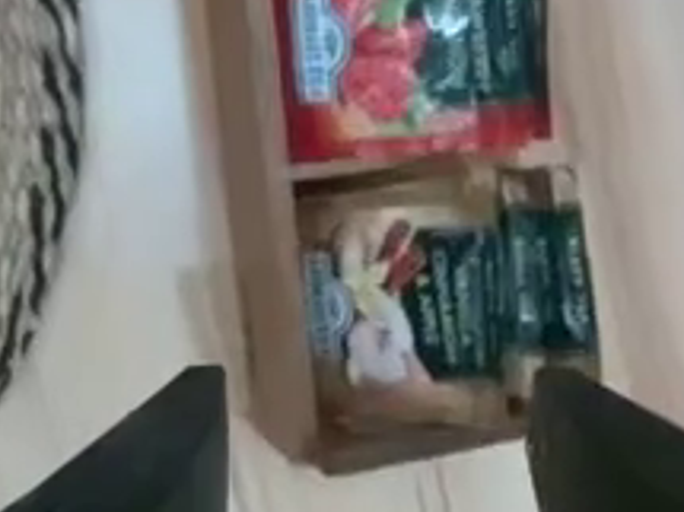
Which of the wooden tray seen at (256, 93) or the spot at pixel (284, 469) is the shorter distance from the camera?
the wooden tray seen at (256, 93)
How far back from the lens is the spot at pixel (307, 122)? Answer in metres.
0.294 metres
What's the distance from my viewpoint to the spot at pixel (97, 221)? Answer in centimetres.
31.1 centimetres
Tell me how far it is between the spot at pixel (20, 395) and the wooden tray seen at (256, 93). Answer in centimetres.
11.5 centimetres
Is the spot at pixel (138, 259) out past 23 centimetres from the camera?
yes
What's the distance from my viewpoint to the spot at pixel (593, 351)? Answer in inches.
11.5 inches
